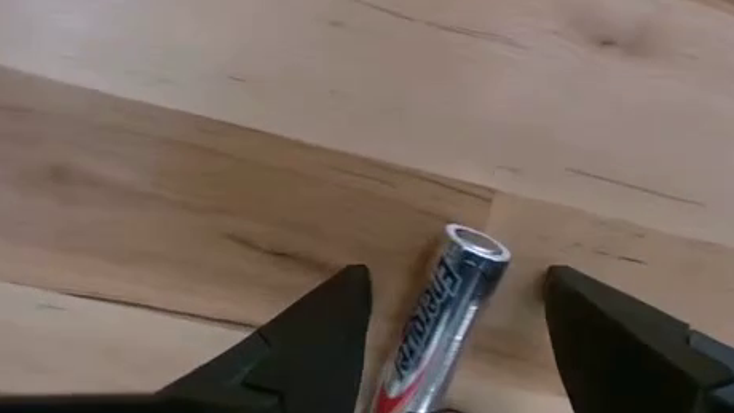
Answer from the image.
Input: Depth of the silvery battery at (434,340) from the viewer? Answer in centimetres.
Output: Roughly 9.9 cm from the viewpoint.
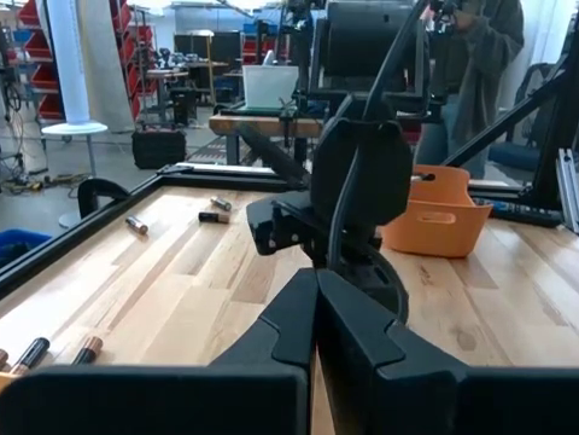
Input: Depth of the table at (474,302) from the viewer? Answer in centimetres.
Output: Roughly 43.1 cm from the viewpoint.
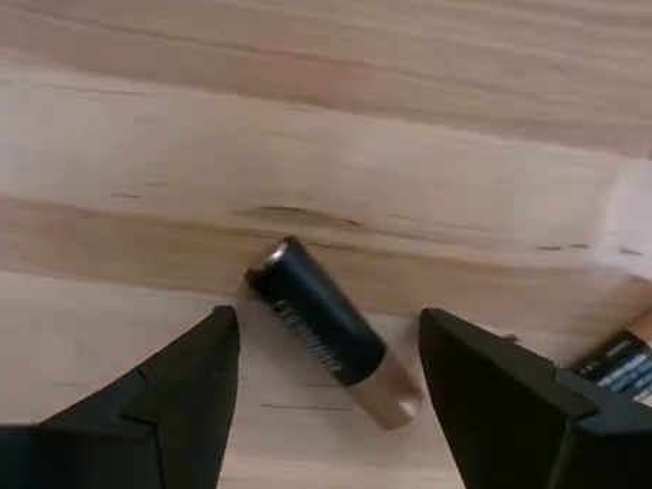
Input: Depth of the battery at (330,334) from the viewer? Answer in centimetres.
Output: Roughly 9.9 cm from the viewpoint.
